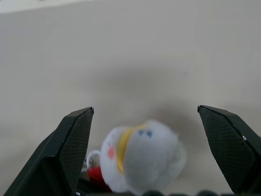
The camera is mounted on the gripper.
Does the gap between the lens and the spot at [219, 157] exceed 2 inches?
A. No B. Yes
B
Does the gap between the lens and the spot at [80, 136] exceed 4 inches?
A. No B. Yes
A
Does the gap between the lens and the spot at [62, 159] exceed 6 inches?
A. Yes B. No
B
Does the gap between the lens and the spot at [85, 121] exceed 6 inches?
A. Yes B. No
B
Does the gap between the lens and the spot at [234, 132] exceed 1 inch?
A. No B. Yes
B
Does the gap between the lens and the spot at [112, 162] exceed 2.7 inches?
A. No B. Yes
B
